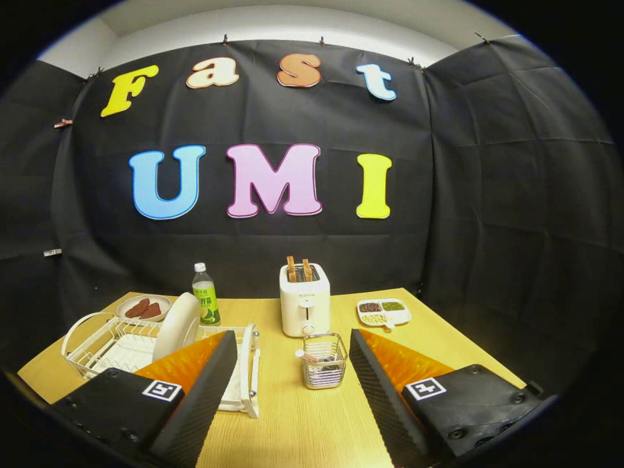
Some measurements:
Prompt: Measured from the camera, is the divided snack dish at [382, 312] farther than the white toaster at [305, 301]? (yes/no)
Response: yes

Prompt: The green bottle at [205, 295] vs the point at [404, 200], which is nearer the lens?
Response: the green bottle at [205, 295]

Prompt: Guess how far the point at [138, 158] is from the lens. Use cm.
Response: 68.0 centimeters

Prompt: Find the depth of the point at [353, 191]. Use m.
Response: 0.898 meters

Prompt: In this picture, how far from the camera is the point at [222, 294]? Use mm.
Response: 830 millimeters

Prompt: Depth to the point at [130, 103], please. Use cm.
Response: 62.7 centimeters

